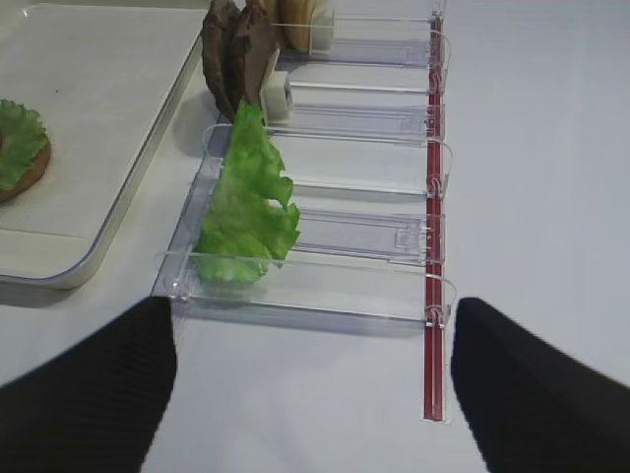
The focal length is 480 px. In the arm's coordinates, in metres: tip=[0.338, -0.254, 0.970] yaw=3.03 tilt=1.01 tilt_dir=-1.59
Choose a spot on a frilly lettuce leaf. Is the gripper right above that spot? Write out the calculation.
Frilly lettuce leaf: pixel (23, 132)
Spot straight below the gripper: (360, 452)
Error right in the picture ≈ -0.256 m
Error up in the picture ≈ 0.234 m
Picture right, in the arm's axes = (cos(yaw), sin(yaw)) = (cos(3.03), sin(3.03)) = (-0.994, 0.111)
Picture up, in the arm's axes = (-sin(yaw), cos(yaw)) = (-0.111, -0.994)
Move = error right × picture right + error up × picture up = -0.256 × (-0.994, 0.111) + 0.234 × (-0.111, -0.994) = (0.228, -0.261) m
Goal = tip + move = (0.338, -0.254) + (0.228, -0.261) = (0.566, -0.515) m
Distance to move = √(0.228² + (-0.261)²) = 0.347 m
Lined up (within 0.02 m)? 0.347 ≥ 0.02, so no
